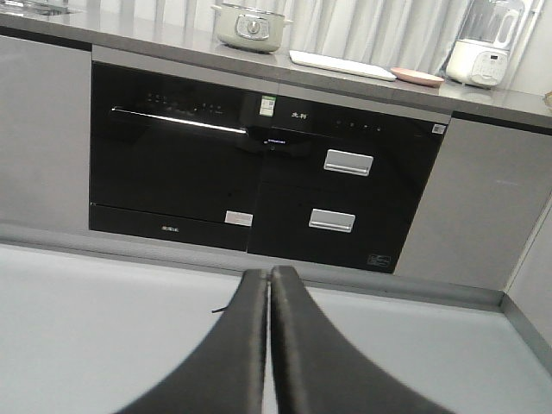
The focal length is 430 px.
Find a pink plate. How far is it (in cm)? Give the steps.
Pixel: (418, 77)
Opposite edges: (392, 72), (441, 82)
Size in the image = sqrt((441 - 392)^2 + (82 - 72)^2) = 50 px
True size ≈ 18.1 cm
Depth = focal length * true size / size in the image = 430 * 18.1 / 50 = 155.7 cm
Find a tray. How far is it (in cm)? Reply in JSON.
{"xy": [342, 65], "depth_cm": 159.1}
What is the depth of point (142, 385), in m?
1.155
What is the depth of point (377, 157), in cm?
150.1
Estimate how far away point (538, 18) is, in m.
1.893
